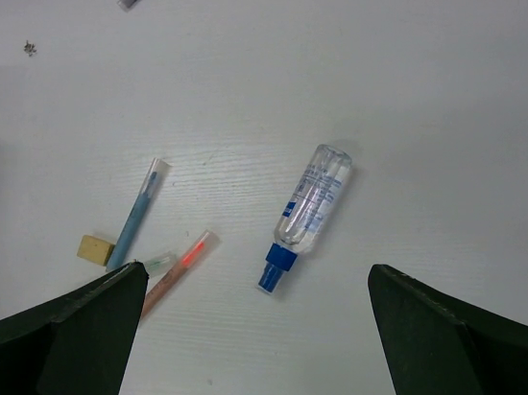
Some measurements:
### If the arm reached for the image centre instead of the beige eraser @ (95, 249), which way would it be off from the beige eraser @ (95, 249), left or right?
right

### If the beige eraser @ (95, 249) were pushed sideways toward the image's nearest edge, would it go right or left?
left

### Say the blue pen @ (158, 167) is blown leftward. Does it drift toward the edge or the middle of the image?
the edge

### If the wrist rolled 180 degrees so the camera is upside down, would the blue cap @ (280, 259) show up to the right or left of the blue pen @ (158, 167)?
left

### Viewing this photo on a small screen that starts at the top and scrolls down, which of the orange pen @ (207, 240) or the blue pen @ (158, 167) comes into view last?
the orange pen

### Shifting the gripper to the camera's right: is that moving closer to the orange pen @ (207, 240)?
no

